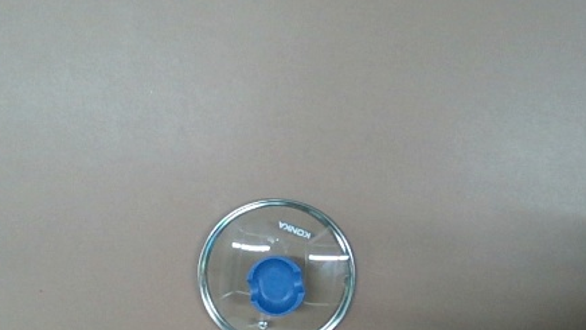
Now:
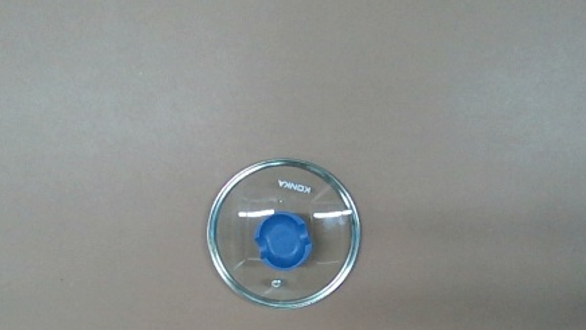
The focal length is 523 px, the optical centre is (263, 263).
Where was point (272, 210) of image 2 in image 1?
[267, 247]
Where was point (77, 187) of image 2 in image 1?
[69, 199]
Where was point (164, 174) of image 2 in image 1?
[162, 198]
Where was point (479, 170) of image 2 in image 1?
[482, 237]
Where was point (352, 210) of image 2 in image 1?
[349, 257]
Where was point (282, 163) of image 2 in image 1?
[285, 204]
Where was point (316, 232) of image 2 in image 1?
[310, 278]
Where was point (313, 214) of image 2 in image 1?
[309, 256]
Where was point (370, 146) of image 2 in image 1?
[376, 198]
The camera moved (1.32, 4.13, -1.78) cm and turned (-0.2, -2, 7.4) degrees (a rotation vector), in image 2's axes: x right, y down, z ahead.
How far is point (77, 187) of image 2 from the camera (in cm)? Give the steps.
Same point in image 1: (69, 199)
Lens distortion: small
Without the rotation = (69, 199) rotated by (0.2, 2, -7.4) degrees = (83, 222)
Parallax in y = 222 - 187 = 35 px
Pixels from centre = 222 - 263 = -41 px
Depth = (focal length · move down - pixels from centre · move ahead) / parallax = (523 · 4.13 - (-41) · (-1.78)) / 35 = (2159.99 - 72.98) / 35 = 2087.01 / 35 = 59.6 cm
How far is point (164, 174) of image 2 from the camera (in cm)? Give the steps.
Same point in image 1: (162, 198)
Lens distortion: small
Without the rotation = (162, 198) rotated by (0.2, 2, -7.4) degrees = (173, 209)
Parallax in y = 209 - 174 = 35 px
Pixels from centre = 209 - 263 = -54 px
Depth = (focal length · move down - pixels from centre · move ahead) / parallax = (523 · 4.13 - (-54) · (-1.78)) / 35 = (2159.99 - 96.12) / 35 = 2063.87 / 35 = 59.0 cm
